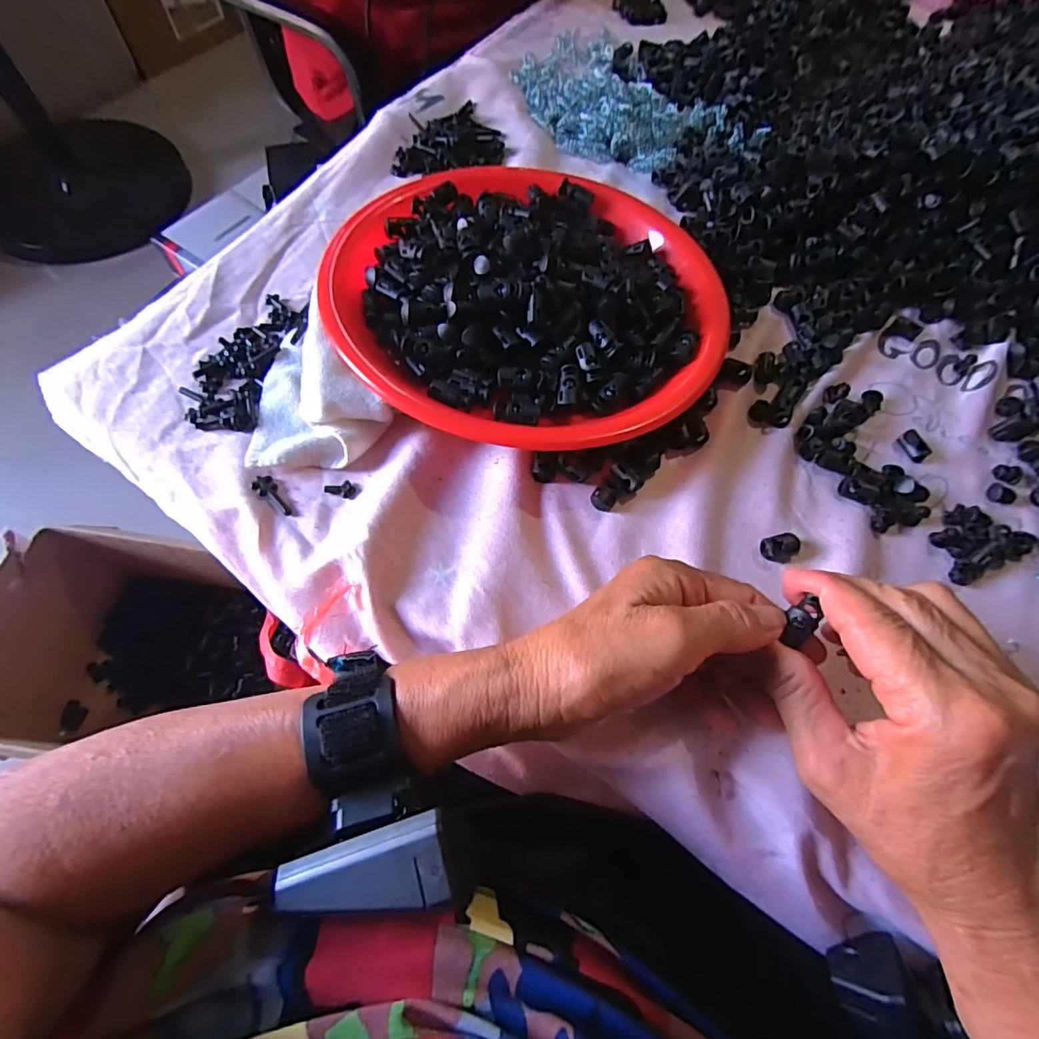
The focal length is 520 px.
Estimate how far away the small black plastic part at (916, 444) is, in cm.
34.2
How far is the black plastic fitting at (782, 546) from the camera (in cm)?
30.4
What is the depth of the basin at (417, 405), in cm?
34.2
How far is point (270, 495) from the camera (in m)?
0.293
